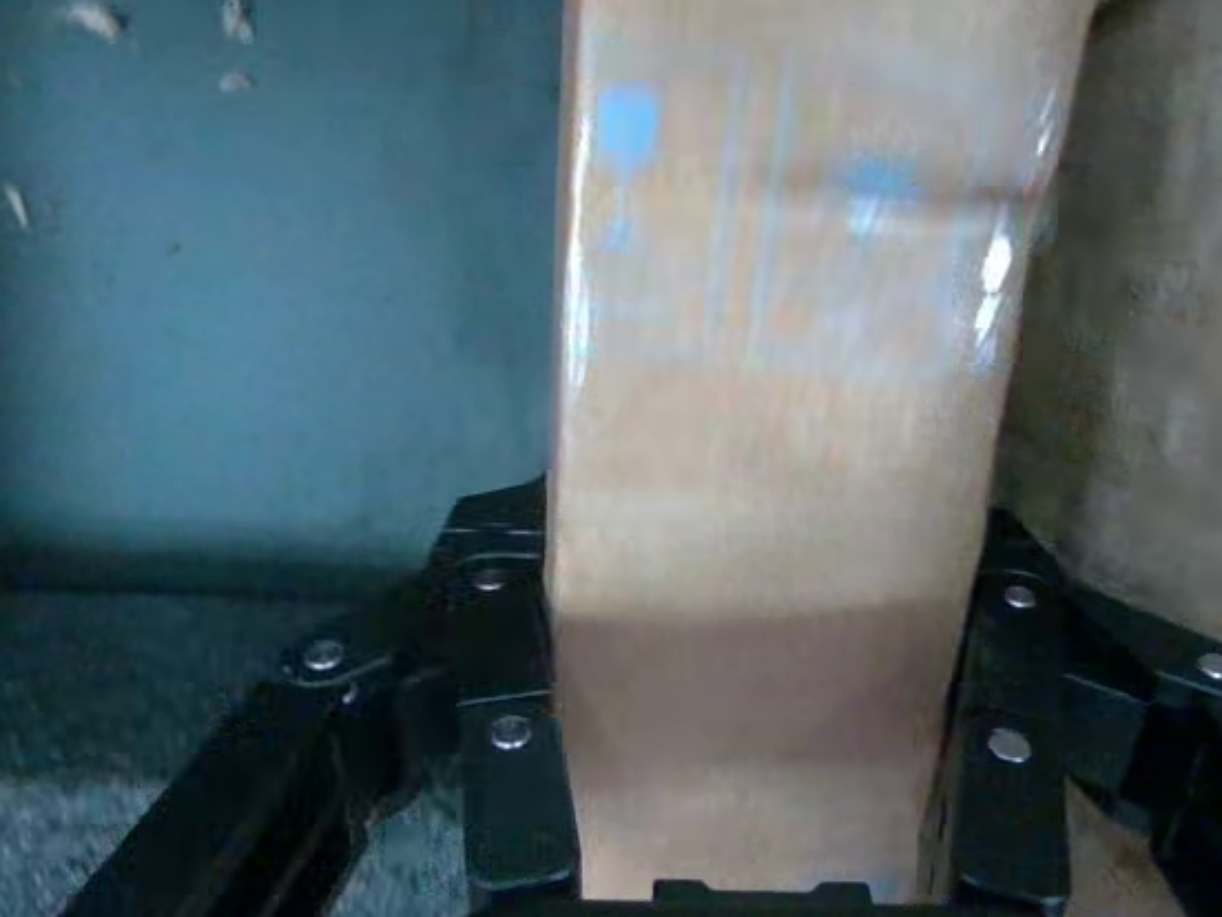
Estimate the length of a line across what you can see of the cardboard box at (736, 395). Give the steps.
Real span ≈ 5.0 cm
Edge pixels: (560, 390), (998, 404)
Apparent span = √((998 - 560)² + (404 - 390)²) = 438 px
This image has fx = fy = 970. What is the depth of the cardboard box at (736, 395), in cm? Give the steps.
Distance = focal length × real span / apparent span = 970 × 5.0 / 438 = 11.1 cm
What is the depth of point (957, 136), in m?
0.103
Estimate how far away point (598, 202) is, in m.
0.104
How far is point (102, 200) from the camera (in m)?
0.241
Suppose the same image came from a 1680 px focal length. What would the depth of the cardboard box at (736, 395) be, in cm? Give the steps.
Distance = focal length × real span / apparent span = 1680 × 5.0 / 438 = 19.2 cm
